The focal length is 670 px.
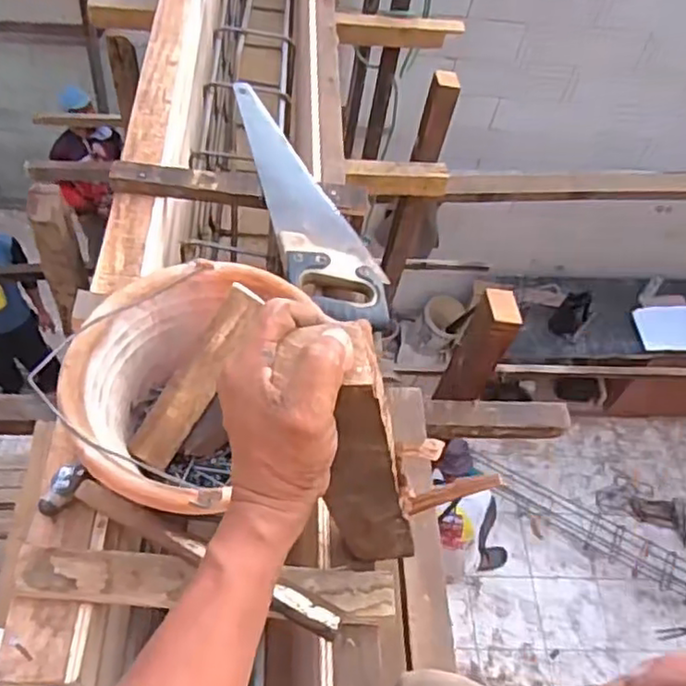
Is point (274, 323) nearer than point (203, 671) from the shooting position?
No

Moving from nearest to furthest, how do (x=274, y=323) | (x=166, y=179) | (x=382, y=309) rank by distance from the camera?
(x=274, y=323) → (x=382, y=309) → (x=166, y=179)

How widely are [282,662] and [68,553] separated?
0.459 meters

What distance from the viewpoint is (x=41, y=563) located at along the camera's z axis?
0.571 m

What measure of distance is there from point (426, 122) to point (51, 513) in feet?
4.040

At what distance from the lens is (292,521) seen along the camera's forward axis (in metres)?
0.382

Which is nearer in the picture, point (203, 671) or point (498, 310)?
point (203, 671)

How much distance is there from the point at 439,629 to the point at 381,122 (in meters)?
1.754

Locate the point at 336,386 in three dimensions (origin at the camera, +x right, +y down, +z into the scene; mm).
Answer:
(-4, 23, 359)

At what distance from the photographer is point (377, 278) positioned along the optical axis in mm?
801

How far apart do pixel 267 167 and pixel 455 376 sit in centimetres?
54.4

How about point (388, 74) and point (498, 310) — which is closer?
point (498, 310)

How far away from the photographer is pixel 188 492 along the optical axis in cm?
54.4

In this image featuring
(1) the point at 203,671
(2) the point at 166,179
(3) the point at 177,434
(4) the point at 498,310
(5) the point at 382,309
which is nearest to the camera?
(1) the point at 203,671

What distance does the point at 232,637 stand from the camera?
34.5 centimetres

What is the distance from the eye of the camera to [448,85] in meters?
1.483

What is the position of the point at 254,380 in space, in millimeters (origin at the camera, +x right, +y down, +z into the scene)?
(-50, 21, 375)

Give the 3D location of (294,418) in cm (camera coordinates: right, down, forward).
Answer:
(-2.6, 4.0, 35.4)

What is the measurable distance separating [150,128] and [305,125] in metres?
0.240

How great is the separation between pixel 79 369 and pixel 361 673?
14.62 inches

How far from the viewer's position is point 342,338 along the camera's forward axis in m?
0.373

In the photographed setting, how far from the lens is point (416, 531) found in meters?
1.025

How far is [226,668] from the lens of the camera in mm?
337
